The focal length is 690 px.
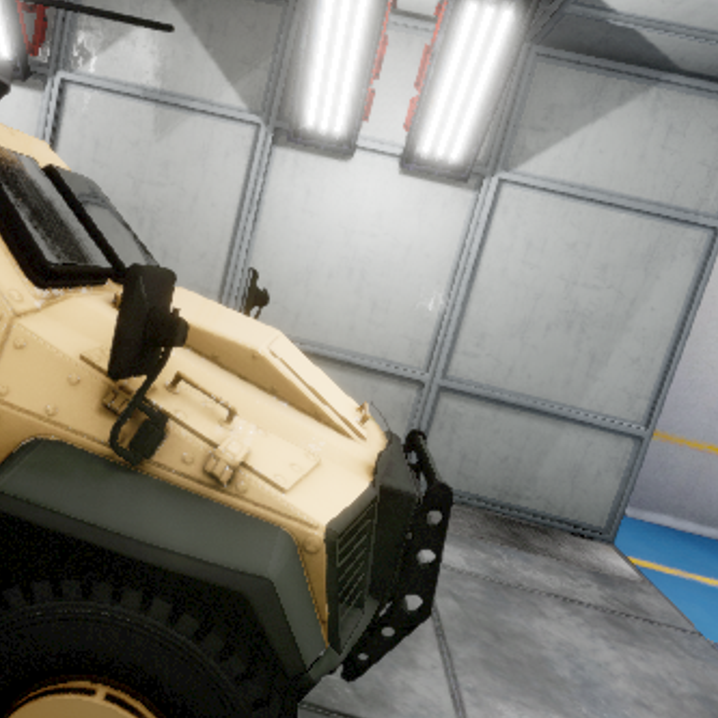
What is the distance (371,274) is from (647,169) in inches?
96.8

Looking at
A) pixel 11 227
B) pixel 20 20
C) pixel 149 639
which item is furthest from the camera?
pixel 20 20

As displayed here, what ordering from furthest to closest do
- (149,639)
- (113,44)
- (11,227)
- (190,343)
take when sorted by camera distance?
(113,44) > (190,343) > (11,227) > (149,639)

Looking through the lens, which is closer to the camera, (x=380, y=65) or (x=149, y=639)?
(x=149, y=639)

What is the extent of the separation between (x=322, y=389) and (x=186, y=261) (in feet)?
13.5

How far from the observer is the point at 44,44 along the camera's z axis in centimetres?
605

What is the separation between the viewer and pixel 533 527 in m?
6.50

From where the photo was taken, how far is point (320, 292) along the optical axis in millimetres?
6397

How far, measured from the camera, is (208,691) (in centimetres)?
158

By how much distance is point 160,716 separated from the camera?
1.61m

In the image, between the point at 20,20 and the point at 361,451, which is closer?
the point at 361,451

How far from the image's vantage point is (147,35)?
607cm

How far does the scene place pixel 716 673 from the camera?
4504 millimetres

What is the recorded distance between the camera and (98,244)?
2698 millimetres

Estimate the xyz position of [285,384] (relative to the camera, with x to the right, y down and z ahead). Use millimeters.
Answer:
(-266, 94, 2377)

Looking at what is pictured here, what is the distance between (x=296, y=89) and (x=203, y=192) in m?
1.26

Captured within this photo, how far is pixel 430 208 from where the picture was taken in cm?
633

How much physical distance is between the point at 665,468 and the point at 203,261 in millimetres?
5971

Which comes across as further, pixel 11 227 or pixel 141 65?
pixel 141 65

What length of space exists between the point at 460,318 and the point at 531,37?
92.2 inches

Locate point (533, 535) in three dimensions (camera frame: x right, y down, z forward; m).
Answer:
(1.48, 1.56, 6.24)

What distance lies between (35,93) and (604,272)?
5.37 meters

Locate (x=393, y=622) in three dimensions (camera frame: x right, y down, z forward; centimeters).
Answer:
(11, 94, 244)
